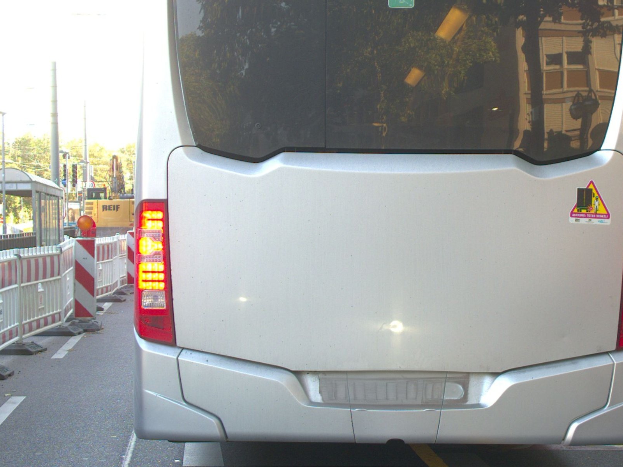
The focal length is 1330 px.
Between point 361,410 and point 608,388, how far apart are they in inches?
45.7

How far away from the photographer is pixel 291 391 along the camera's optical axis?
20.5 ft

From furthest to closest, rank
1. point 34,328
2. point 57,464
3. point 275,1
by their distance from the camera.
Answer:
point 34,328 > point 57,464 > point 275,1

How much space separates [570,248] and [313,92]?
140 centimetres

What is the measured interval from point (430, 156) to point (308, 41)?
777mm

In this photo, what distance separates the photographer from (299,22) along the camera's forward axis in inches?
244

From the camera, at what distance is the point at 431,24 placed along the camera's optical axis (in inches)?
243

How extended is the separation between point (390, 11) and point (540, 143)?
928 millimetres

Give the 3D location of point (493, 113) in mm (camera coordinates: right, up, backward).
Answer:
(842, 552, -6158)

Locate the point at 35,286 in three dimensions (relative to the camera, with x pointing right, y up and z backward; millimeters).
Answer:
(-3020, -579, -14613)

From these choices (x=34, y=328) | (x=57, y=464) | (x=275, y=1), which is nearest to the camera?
(x=275, y=1)

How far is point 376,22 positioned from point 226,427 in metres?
2.00

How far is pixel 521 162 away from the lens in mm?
6242

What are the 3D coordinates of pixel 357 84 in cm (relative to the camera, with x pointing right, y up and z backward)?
(21, 69, -620)

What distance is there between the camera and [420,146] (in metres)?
6.31

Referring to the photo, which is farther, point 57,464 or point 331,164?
point 57,464

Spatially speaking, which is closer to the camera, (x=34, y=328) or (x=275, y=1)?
(x=275, y=1)

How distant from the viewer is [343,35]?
6.23 metres

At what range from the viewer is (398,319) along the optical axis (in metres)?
6.19

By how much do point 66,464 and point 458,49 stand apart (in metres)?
3.64

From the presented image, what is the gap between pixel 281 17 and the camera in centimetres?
621

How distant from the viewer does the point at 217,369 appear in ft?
20.4

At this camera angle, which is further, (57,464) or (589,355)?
(57,464)
